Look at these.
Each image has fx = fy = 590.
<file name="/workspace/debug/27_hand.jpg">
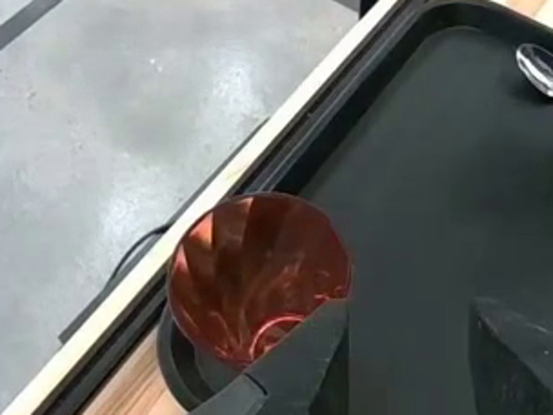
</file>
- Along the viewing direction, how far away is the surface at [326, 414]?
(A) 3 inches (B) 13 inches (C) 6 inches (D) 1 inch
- (A) 3 inches
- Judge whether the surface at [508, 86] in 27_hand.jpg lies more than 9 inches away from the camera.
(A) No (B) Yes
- (B) Yes
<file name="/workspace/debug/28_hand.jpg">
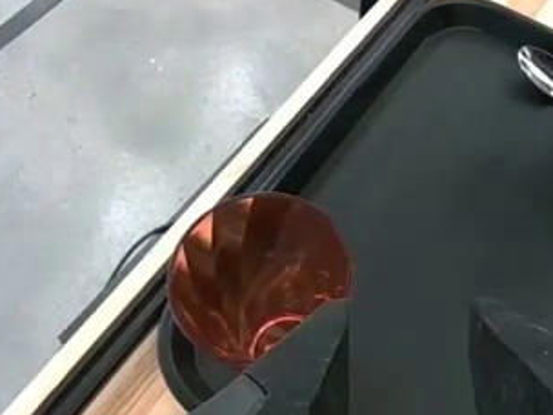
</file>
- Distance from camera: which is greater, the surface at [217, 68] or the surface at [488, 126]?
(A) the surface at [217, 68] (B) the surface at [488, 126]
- (A) the surface at [217, 68]
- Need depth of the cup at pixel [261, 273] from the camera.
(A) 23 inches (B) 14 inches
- (B) 14 inches
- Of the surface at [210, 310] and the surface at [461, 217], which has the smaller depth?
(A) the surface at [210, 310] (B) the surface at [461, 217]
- (A) the surface at [210, 310]
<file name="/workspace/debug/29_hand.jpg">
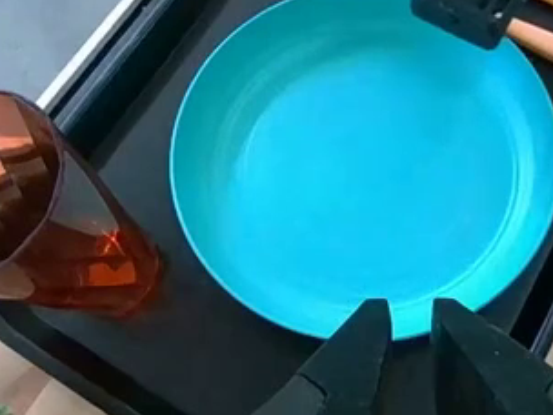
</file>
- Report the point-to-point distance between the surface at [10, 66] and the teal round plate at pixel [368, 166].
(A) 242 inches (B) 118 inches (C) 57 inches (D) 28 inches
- (C) 57 inches
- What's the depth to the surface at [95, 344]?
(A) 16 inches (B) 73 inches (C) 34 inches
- (A) 16 inches
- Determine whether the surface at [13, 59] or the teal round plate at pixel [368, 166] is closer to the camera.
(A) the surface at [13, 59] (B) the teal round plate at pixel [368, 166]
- (B) the teal round plate at pixel [368, 166]
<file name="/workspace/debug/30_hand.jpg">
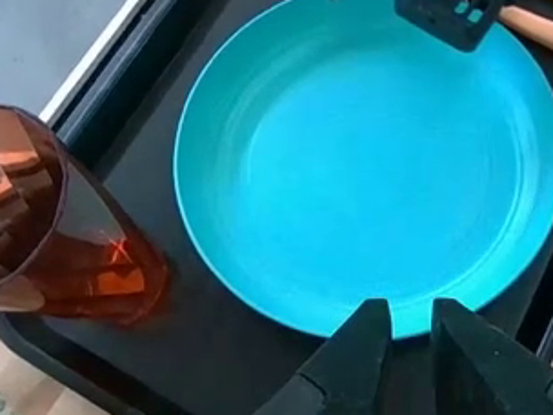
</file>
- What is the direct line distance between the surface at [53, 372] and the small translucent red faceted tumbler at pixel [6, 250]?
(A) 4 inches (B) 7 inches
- (A) 4 inches
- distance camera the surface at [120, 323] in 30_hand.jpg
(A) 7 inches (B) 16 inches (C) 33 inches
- (B) 16 inches
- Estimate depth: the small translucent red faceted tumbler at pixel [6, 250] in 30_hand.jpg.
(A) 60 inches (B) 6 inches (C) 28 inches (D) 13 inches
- (D) 13 inches
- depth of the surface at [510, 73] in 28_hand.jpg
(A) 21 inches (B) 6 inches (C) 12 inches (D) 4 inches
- (A) 21 inches
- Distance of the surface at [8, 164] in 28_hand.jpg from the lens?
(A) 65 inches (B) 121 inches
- (A) 65 inches
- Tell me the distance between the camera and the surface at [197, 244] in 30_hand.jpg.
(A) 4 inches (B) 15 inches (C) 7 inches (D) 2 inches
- (B) 15 inches
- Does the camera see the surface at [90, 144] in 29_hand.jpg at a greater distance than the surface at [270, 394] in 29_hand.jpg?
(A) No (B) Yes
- (B) Yes
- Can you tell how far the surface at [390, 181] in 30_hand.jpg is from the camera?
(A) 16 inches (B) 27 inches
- (A) 16 inches
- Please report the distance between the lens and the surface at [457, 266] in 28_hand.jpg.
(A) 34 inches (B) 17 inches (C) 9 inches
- (B) 17 inches
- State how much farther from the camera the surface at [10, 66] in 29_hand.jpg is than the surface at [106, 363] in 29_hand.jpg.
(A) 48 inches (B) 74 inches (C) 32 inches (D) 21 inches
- (A) 48 inches
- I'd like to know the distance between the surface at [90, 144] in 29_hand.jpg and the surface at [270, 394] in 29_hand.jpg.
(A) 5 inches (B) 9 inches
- (B) 9 inches
